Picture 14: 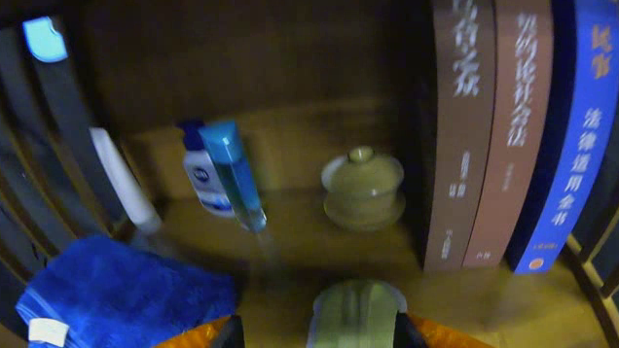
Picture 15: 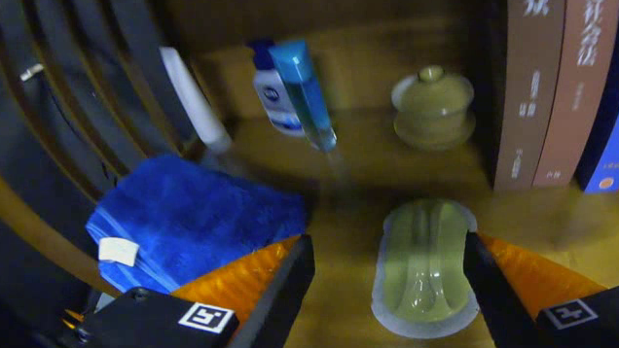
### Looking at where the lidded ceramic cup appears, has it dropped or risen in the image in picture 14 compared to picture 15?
Dropped

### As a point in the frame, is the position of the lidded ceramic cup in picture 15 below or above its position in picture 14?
Above

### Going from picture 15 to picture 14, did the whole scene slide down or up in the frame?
Down

